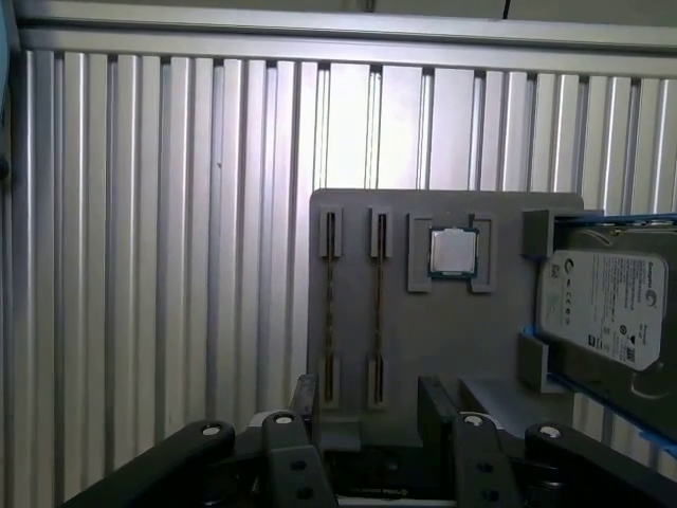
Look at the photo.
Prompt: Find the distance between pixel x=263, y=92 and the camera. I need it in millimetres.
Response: 313

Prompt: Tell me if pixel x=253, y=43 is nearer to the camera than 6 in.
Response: No.

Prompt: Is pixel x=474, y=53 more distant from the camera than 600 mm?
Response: No.

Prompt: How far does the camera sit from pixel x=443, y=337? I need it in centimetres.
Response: 31.7

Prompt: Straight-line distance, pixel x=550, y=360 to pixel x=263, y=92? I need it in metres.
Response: 0.284

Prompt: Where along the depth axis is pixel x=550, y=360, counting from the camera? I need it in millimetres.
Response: 291

